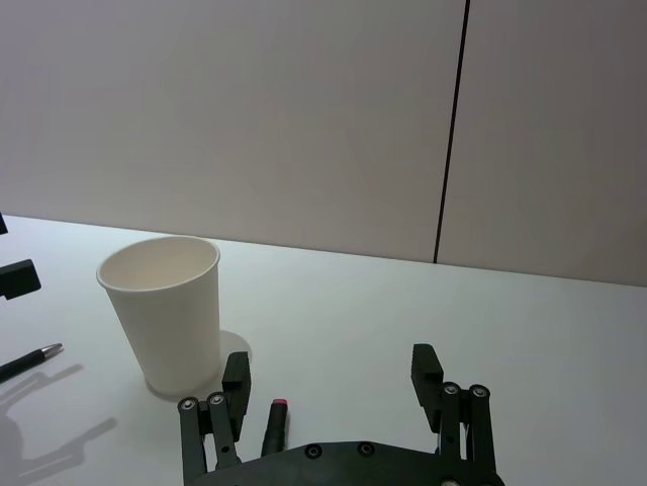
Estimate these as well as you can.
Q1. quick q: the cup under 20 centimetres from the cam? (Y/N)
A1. N

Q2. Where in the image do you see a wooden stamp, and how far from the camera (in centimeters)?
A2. There isn't a wooden stamp in this view.

